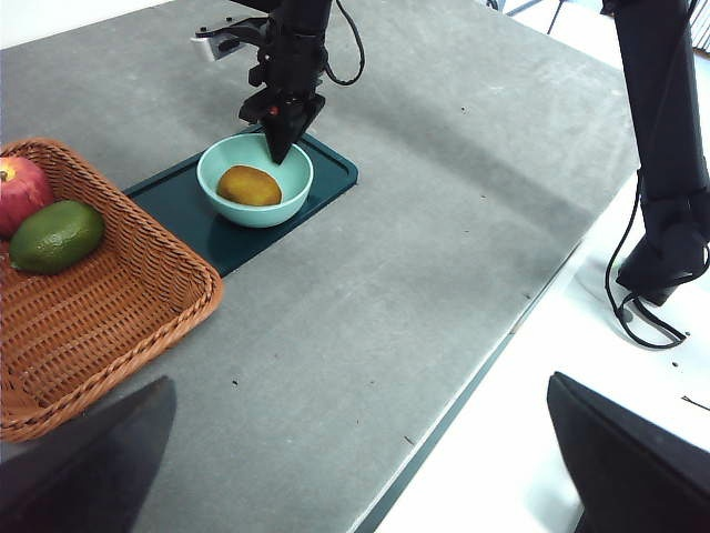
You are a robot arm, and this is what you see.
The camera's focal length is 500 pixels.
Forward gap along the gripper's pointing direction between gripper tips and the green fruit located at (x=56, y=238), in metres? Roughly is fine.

The green fruit located at (x=56, y=238) is 0.32 m ahead.

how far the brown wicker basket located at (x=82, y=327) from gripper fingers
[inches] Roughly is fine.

I'd put it at 16 in.

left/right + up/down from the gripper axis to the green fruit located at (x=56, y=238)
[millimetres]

To center the green fruit located at (x=56, y=238) on the tool axis, the gripper moves 274 mm to the left and 62 mm down.

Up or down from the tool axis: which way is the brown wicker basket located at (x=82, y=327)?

In the gripper's own frame, pointing straight at the brown wicker basket located at (x=82, y=327) requires the gripper to move down.

